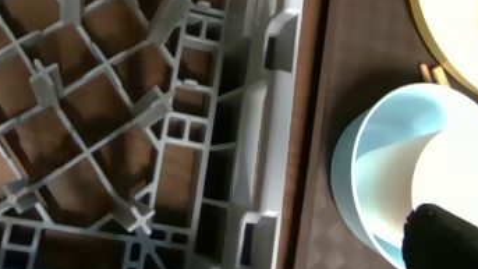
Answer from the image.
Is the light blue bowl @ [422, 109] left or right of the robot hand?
right
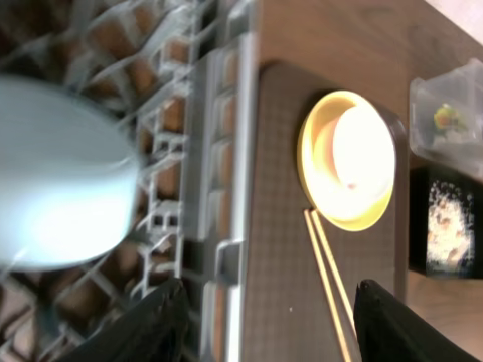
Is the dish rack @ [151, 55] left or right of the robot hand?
left
